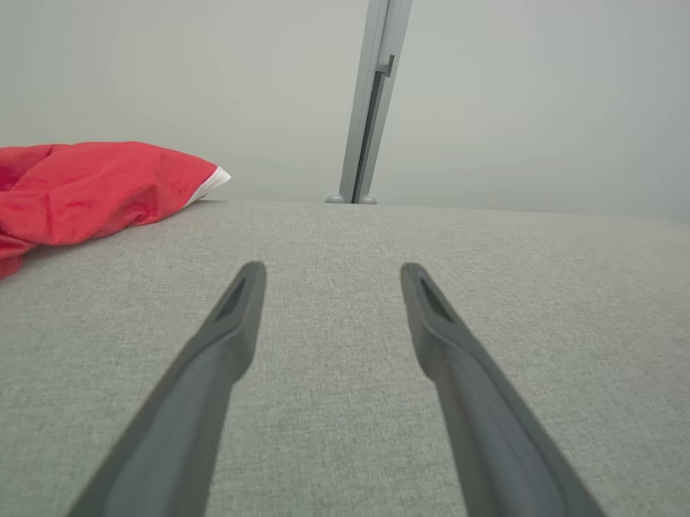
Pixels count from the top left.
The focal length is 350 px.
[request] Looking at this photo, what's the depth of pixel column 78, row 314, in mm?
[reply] It's 218 mm away.
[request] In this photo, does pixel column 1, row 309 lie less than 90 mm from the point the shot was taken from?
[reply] No
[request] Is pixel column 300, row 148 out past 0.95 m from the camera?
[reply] No
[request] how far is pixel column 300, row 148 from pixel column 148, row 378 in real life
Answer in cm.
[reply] ~53.3 cm
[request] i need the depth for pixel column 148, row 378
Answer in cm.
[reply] 18.8 cm or so.
